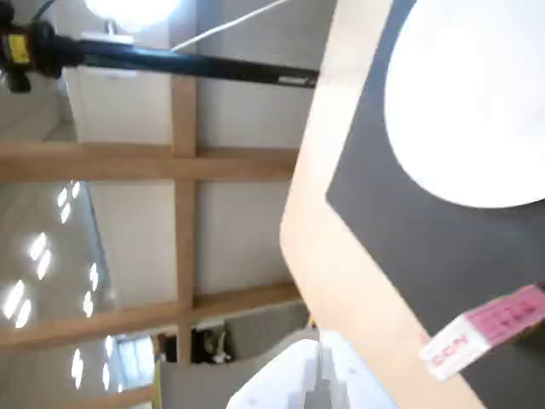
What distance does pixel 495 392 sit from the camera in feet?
1.024
